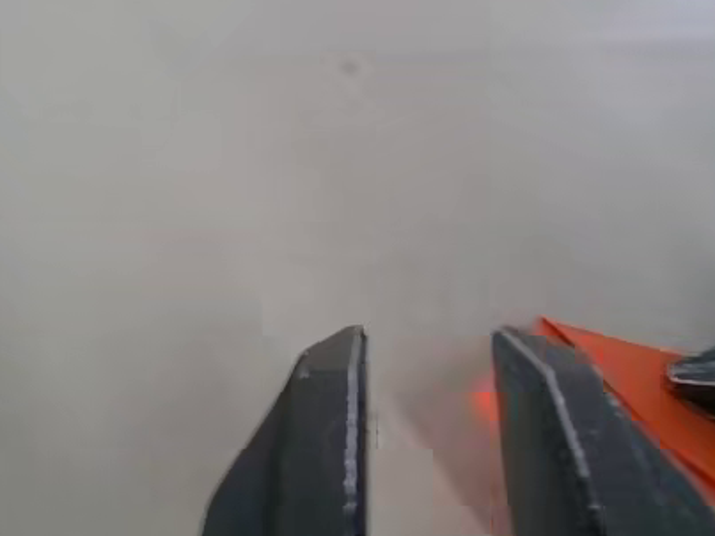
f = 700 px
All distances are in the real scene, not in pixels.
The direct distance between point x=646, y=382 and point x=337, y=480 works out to 17 cm.
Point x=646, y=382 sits 21 cm from the camera.
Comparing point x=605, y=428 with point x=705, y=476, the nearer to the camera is point x=605, y=428.
